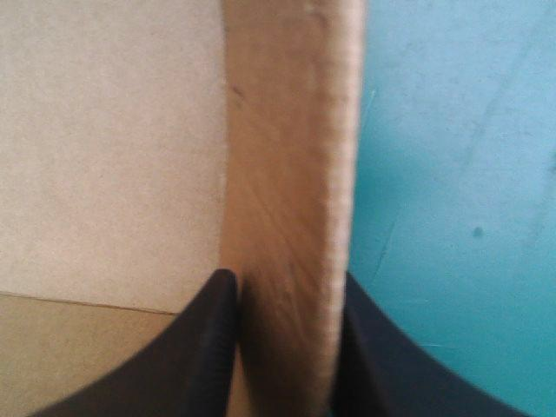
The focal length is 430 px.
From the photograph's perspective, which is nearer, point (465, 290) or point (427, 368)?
point (427, 368)

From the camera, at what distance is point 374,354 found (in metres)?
0.079

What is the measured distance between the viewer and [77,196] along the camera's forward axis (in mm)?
186

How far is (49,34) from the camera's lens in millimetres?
168

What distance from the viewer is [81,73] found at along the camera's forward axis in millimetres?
171

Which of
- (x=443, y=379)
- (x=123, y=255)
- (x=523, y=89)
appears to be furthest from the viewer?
(x=123, y=255)

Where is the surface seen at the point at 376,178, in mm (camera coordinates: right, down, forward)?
(39, -4, 167)

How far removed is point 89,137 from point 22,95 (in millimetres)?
31

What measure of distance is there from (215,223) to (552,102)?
5.25 inches

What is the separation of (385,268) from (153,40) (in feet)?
0.422

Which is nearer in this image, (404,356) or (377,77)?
(404,356)

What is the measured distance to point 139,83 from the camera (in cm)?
16.9

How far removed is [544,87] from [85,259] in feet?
0.642

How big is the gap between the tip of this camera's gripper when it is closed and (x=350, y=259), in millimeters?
63

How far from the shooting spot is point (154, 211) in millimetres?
183

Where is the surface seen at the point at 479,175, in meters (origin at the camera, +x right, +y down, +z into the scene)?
(0.076, -0.005, 0.162)

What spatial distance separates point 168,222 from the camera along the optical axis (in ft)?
0.601

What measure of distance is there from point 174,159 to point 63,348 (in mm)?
109

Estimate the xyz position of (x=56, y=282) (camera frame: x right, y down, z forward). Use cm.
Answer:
(-10.1, 4.3, 19.8)

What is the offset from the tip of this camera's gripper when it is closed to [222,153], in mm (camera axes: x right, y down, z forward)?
(-23, -46, 49)

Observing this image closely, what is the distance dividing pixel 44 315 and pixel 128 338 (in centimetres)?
4.1

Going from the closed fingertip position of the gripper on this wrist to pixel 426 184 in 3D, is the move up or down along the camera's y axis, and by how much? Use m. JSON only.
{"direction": "up", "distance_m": 0.034}

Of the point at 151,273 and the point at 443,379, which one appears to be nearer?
the point at 443,379

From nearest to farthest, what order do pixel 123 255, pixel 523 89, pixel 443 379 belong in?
pixel 443 379 < pixel 523 89 < pixel 123 255

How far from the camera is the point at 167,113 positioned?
6.74 inches

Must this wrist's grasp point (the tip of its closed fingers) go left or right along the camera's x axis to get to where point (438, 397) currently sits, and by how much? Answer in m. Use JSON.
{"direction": "right", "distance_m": 0.023}

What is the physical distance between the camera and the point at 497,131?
0.157 metres
